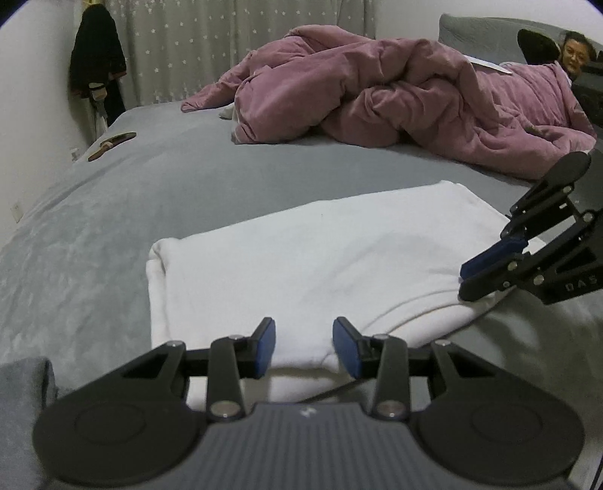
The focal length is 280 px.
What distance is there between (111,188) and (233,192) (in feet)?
0.774

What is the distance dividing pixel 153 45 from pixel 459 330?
2.553m

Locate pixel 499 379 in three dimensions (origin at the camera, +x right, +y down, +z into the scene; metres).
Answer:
(0.054, 0.034, 0.061)

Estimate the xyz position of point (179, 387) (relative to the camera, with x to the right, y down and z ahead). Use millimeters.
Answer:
(-38, 38, 72)

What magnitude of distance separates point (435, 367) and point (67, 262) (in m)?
0.347

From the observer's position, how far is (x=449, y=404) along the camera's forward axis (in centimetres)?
5.6

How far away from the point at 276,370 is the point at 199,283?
0.085 meters

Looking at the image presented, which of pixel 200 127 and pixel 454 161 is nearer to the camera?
pixel 454 161

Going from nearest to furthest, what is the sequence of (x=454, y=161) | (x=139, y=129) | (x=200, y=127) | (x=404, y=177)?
1. (x=404, y=177)
2. (x=454, y=161)
3. (x=200, y=127)
4. (x=139, y=129)

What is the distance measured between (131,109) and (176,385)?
158.0 cm

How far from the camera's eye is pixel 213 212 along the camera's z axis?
300 millimetres

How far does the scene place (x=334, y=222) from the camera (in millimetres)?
238

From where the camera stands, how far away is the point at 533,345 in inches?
6.17

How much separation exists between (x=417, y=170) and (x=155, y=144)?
58.3 centimetres

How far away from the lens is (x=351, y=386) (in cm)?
14.6

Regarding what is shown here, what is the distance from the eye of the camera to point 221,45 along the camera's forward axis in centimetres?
173.3

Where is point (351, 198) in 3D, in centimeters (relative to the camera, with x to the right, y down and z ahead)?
(4.2, -6.0, 26.8)

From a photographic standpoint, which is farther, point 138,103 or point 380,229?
point 138,103

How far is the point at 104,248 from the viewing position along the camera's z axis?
0.251 metres

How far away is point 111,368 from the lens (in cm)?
15.2

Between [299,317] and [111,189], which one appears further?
[111,189]

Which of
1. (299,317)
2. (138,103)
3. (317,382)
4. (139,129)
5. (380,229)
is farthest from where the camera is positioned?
(138,103)

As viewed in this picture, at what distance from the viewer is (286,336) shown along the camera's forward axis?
0.155 metres
